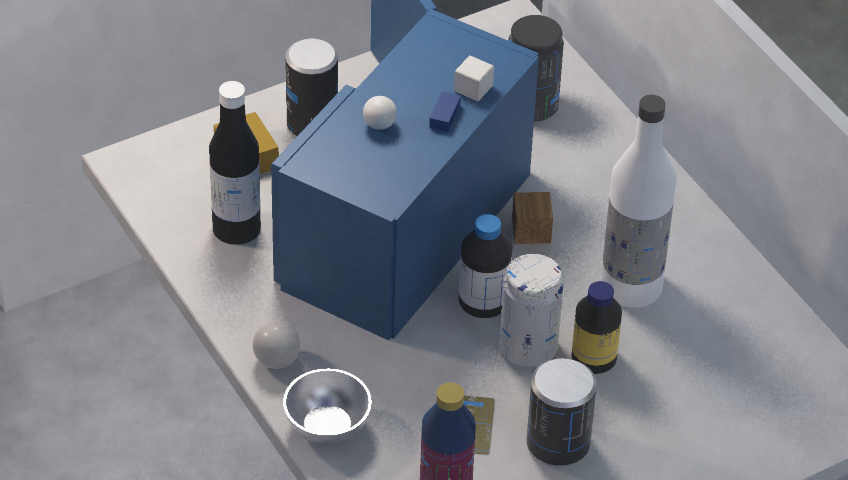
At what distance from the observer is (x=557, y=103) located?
348.8 cm

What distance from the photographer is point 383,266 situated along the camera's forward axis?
10.274 feet

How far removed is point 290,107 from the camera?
342.8 cm

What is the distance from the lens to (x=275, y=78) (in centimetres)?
404.1

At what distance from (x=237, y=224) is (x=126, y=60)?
63.9 centimetres

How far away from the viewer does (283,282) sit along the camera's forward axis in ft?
10.679

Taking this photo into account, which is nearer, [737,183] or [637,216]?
[637,216]

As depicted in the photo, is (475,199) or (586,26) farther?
(586,26)

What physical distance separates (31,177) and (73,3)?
308 mm

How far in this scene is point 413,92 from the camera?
127.02 inches

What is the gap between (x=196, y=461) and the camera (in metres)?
3.870

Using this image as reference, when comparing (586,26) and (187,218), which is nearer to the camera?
(187,218)

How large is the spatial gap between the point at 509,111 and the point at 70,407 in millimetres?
1000

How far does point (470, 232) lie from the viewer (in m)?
3.308

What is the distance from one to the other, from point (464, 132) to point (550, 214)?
19.3cm

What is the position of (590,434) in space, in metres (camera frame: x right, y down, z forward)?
(0.190, 0.222, 3.077)

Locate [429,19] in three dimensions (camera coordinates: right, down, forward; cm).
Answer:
(0.7, -27.2, 332.0)

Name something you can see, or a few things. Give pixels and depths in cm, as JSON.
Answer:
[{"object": "block", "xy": [444, 111], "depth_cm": 318.1}, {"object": "ball", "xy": [276, 344], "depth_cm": 314.0}]
